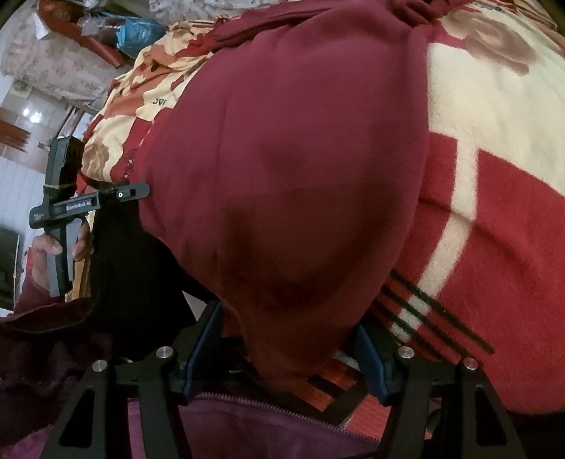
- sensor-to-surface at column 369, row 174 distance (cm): 9.7
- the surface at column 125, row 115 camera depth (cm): 44.7
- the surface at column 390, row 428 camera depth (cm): 4.6
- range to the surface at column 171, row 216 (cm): 21.7
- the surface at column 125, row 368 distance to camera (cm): 6.4
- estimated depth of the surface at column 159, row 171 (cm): 24.4
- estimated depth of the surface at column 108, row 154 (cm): 44.7
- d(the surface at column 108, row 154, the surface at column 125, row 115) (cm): 11.0
